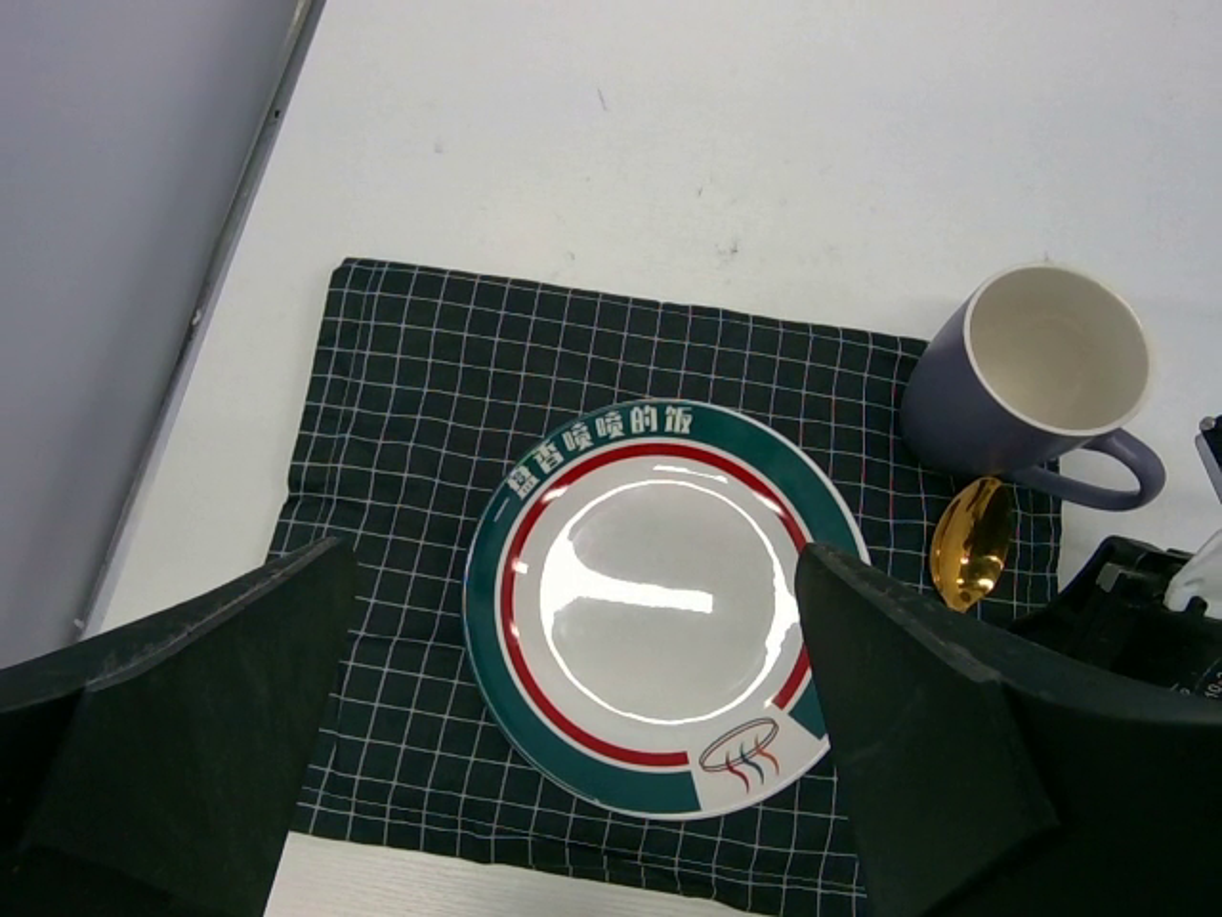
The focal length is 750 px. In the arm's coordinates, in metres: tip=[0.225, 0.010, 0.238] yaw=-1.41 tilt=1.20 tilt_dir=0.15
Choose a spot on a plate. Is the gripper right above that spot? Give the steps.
Plate: at (634, 635)
Where the gripper would land: (576, 648)
Offset right in the image ≈ 0.027 m
Offset up in the image ≈ 0.007 m
Image right, in the arm's axes = (cos(yaw), sin(yaw)) = (cos(-1.41), sin(-1.41)) = (0.160, -0.987)
Image up, in the arm's axes = (-sin(yaw), cos(yaw)) = (0.987, 0.160)
Move = offset right · image right + offset up · image up = 0.027 · (0.160, -0.987) + 0.007 · (0.987, 0.160) = (0.011, -0.026) m
Target = tip + move = (0.225, 0.010) + (0.011, -0.026) = (0.236, -0.016) m
Distance to move = √(0.011² + (-0.026)²) = 0.028 m
Lined up (within 0.02 m)? 0.028 ≥ 0.02, so no
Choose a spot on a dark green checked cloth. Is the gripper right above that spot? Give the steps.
Dark green checked cloth: at (447, 371)
Where the gripper would land: (576, 648)
Offset right in the image ≈ -0.071 m
Offset up in the image ≈ 0.143 m
Image right, in the arm's axes = (cos(yaw), sin(yaw)) = (cos(-1.41), sin(-1.41)) = (0.160, -0.987)
Image up, in the arm's axes = (-sin(yaw), cos(yaw)) = (0.987, 0.160)
Move = offset right · image right + offset up · image up = -0.071 · (0.160, -0.987) + 0.143 · (0.987, 0.160) = (0.130, 0.093) m
Target = tip + move = (0.225, 0.010) + (0.130, 0.093) = (0.355, 0.103) m
Distance to move = √(0.130² + 0.093²) = 0.160 m
Lined up (within 0.02 m)? 0.160 ≥ 0.02, so no
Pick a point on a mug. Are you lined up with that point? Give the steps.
Mug: at (1033, 373)
Where the gripper would land: (576, 648)
Offset right in the image ≈ 0.215 m
Offset up in the image ≈ 0.124 m
Image right, in the arm's axes = (cos(yaw), sin(yaw)) = (cos(-1.41), sin(-1.41)) = (0.160, -0.987)
Image up, in the arm's axes = (-sin(yaw), cos(yaw)) = (0.987, 0.160)
Move = offset right · image right + offset up · image up = 0.215 · (0.160, -0.987) + 0.124 · (0.987, 0.160) = (0.157, -0.192) m
Target = tip + move = (0.225, 0.010) + (0.157, -0.192) = (0.382, -0.182) m
Distance to move = √(0.157² + (-0.192)²) = 0.248 m
Lined up (within 0.02 m)? 0.248 ≥ 0.02, so no
